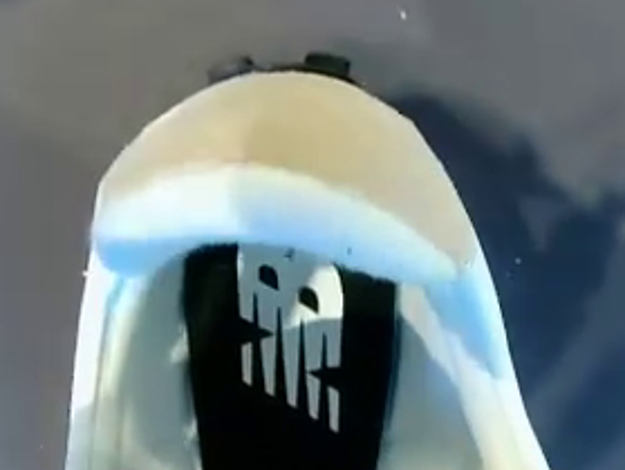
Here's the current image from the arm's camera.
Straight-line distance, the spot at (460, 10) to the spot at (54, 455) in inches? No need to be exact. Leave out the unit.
10
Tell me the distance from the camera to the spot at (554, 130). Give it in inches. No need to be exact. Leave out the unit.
6
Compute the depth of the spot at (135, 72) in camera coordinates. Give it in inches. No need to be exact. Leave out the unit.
7
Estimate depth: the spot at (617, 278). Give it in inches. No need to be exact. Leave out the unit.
7
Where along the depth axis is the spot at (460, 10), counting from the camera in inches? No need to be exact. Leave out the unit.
6
